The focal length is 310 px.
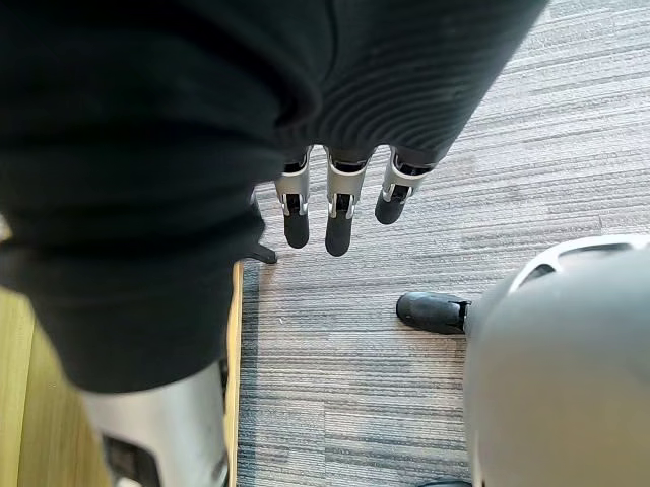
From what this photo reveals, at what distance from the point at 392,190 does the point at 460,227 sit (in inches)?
17.00

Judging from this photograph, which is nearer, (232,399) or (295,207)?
(295,207)

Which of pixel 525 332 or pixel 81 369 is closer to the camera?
pixel 81 369

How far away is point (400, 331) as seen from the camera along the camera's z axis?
53.5cm

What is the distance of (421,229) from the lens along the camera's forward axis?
1.798 ft

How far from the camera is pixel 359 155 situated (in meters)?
0.11

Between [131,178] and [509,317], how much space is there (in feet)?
0.56

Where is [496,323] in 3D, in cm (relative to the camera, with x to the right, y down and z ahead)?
(9.2, 3.6, 15.8)

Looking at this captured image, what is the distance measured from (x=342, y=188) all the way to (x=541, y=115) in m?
0.56

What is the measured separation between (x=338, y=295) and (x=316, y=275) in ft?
0.20

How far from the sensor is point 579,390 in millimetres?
117

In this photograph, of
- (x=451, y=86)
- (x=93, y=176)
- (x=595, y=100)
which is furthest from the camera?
(x=595, y=100)

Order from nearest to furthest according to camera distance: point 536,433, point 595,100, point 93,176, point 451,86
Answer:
point 93,176 → point 451,86 → point 536,433 → point 595,100

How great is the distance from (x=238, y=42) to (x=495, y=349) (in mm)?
167

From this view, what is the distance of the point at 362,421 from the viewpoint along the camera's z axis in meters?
0.53

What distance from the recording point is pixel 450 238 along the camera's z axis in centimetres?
53.0

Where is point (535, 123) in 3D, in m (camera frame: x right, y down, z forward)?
(0.369, -0.222, 0.516)

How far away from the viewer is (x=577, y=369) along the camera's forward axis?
0.12 meters

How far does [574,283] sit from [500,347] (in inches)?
1.72

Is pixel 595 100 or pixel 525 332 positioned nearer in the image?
pixel 525 332

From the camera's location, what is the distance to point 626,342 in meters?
0.11

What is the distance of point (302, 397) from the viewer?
569mm

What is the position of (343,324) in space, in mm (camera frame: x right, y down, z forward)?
(49, 129, 568)
